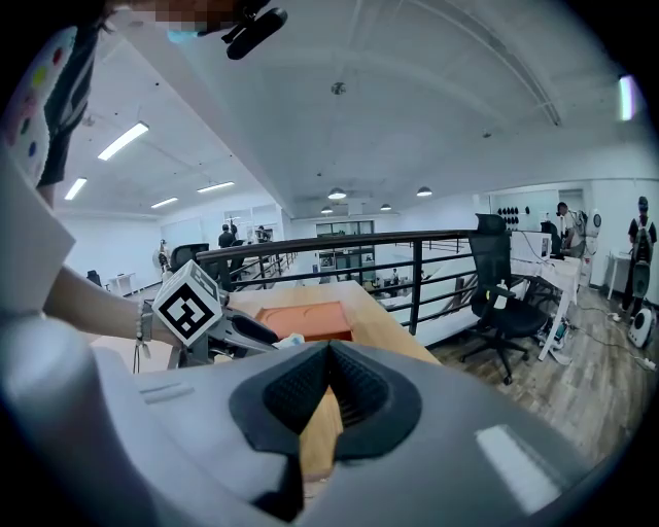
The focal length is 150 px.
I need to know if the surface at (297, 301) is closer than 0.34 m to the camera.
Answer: No.
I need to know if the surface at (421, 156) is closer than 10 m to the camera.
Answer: Yes.
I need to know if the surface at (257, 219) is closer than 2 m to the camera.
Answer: No.
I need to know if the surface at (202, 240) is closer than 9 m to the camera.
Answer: Yes.
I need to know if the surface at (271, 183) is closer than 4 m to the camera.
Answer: Yes.
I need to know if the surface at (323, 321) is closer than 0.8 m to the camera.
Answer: Yes.
